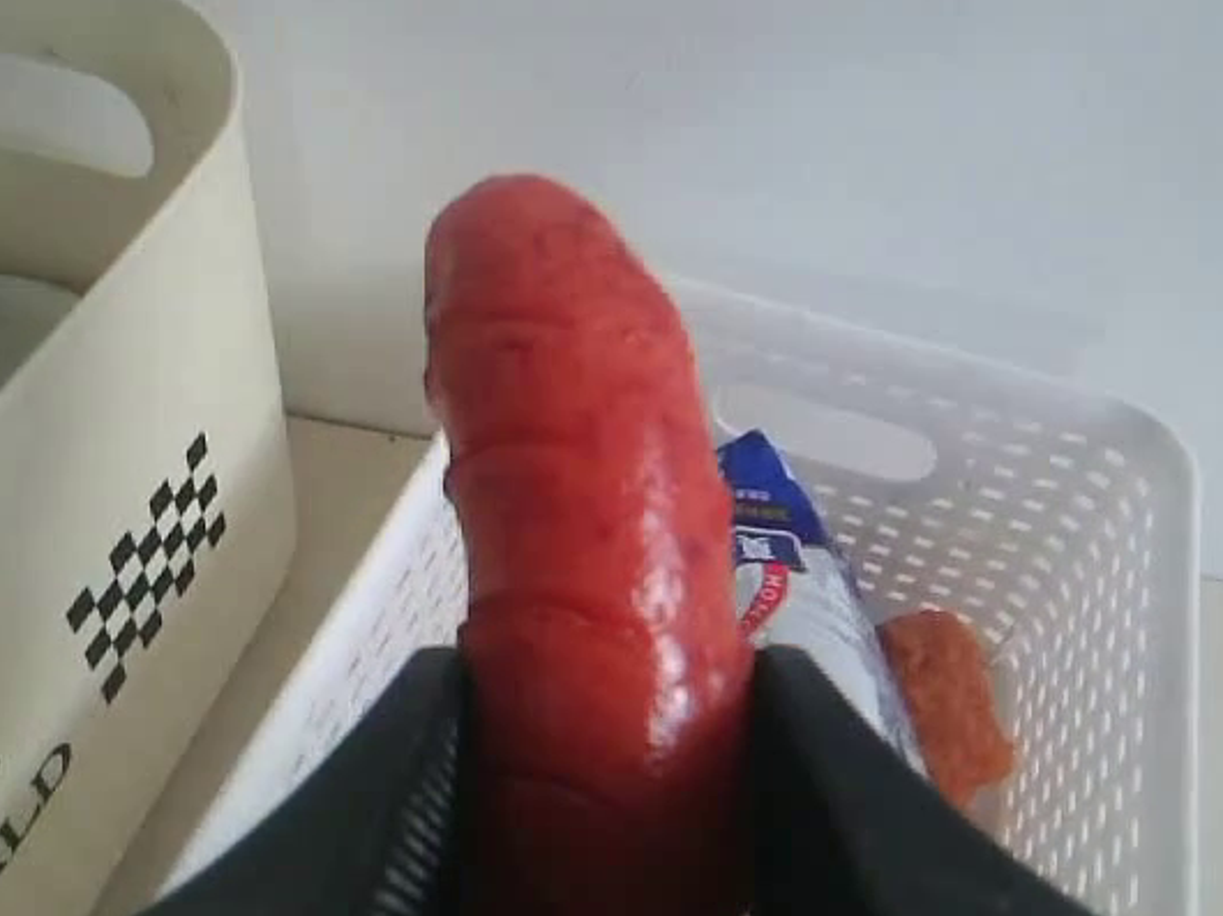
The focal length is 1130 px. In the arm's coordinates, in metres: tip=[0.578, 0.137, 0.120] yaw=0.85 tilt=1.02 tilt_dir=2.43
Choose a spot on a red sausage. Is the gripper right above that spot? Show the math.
Red sausage: at (564, 437)
Going straight down, the gripper lands at: (617, 734)
Gap right in the picture ≈ -0.006 m
Gap up in the picture ≈ 0.012 m
Picture right, in the arm's axes = (cos(yaw), sin(yaw)) = (cos(0.85), sin(0.85)) = (0.660, 0.751)
Picture up, in the arm's axes = (-sin(yaw), cos(yaw)) = (-0.751, 0.660)
Move = gap right × picture right + gap up × picture up = -0.006 × (0.660, 0.751) + 0.012 × (-0.751, 0.660) = (-0.013, 0.003) m
New position = tip + move = (0.578, 0.137) + (-0.013, 0.003) = (0.565, 0.140) m
Length of the move = √((-0.013)² + 0.003²) = 0.013 m
Lined up (within 0.02 m)? 0.013 < 0.02, so yes
